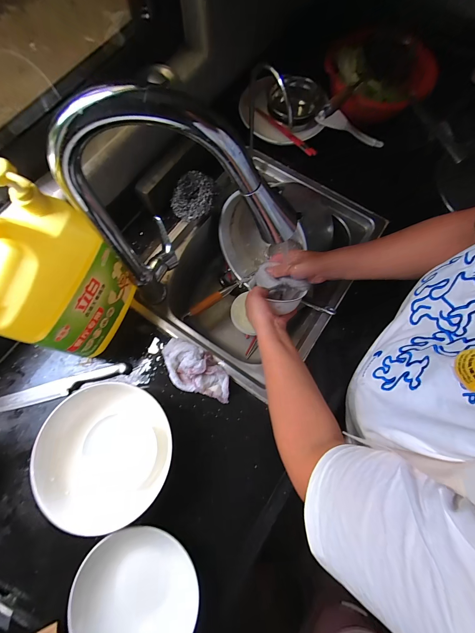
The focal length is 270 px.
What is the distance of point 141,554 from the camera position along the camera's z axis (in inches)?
16.18

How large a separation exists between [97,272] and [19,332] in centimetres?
12.9

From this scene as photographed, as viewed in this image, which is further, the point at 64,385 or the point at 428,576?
the point at 64,385

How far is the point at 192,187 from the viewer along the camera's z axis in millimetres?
604

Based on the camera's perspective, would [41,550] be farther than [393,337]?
Yes

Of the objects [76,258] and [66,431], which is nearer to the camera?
[76,258]

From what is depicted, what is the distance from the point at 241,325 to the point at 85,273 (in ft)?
1.264

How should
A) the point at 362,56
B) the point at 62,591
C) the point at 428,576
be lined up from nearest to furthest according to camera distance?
the point at 428,576
the point at 62,591
the point at 362,56

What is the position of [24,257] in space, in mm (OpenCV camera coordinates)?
(-262, -72, 333)

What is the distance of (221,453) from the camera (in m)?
0.471

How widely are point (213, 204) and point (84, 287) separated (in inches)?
13.89

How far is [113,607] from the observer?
37.8 centimetres

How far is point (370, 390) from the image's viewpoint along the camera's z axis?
27.6 cm

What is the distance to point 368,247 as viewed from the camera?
0.437 m

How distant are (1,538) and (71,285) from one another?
17.17 inches

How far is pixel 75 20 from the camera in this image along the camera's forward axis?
74.2 cm

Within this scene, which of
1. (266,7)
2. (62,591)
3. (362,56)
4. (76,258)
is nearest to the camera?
(76,258)

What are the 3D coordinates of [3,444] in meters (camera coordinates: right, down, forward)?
(-0.416, 0.228, 0.481)

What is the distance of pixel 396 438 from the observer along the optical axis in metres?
0.219

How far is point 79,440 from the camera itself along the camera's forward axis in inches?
17.21

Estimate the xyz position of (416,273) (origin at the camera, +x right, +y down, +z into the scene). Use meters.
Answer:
(0.273, -0.065, 0.413)

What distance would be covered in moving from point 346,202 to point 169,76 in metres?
0.450

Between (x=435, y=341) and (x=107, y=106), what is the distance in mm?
345
